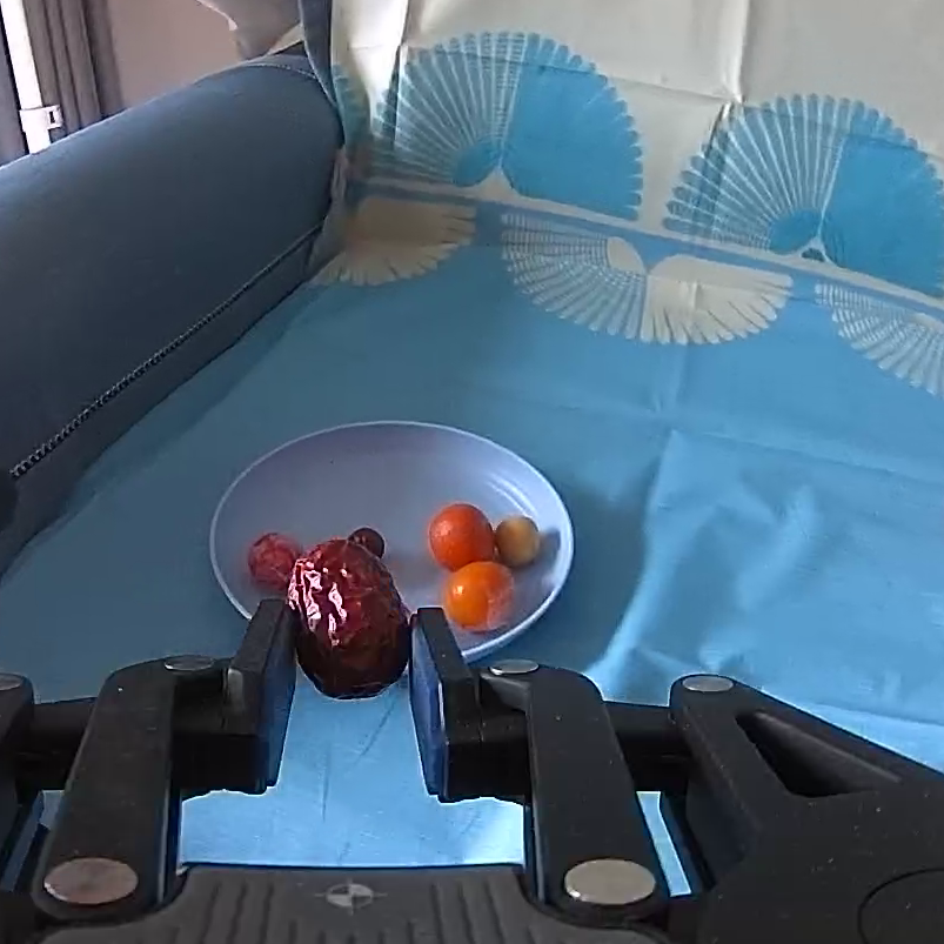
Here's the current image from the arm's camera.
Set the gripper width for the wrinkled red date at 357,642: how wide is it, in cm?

My estimate is 1.6 centimeters.

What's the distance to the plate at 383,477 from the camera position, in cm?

I'd say 52.9 centimeters.

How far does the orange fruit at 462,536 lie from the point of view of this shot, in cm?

Depth: 45.6 centimeters.

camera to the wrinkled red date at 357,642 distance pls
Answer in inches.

The camera is 5.0 inches from the wrinkled red date at 357,642.

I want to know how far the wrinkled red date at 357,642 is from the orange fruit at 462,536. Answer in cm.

That's roughly 33.4 centimeters.

